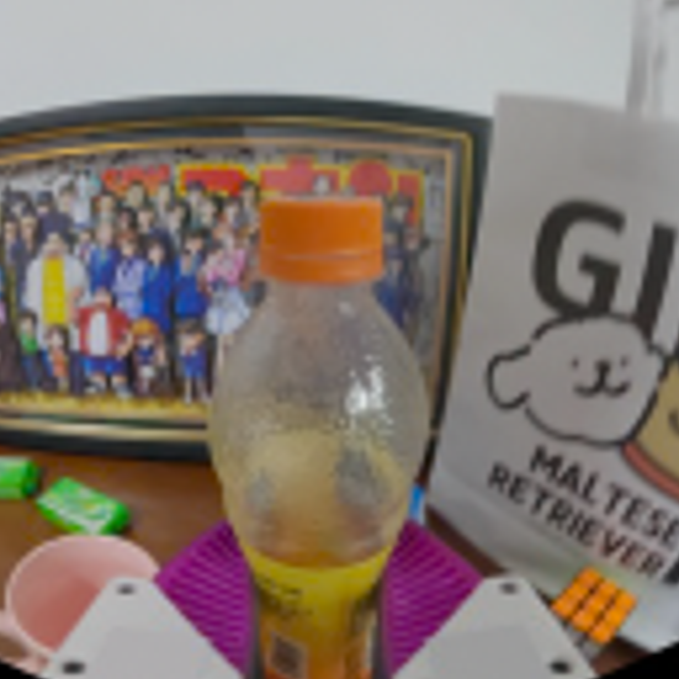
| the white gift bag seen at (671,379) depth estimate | 22.6 cm |
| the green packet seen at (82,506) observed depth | 33.6 cm |
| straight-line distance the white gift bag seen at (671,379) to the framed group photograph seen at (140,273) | 43.3 cm |
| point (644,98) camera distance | 20.4 cm |
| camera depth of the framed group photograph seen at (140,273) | 40.1 cm |
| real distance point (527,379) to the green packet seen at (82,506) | 37.3 cm |
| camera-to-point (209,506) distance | 39.5 cm |
